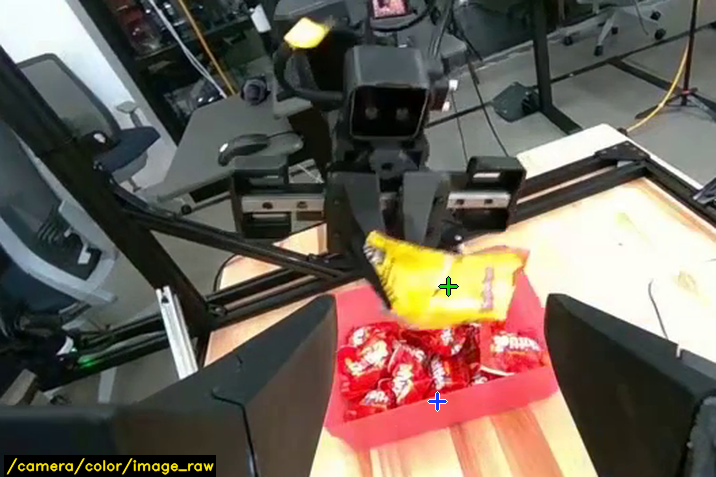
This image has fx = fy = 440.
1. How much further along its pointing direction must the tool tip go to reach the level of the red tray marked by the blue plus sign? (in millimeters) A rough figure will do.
Close to 244 mm.
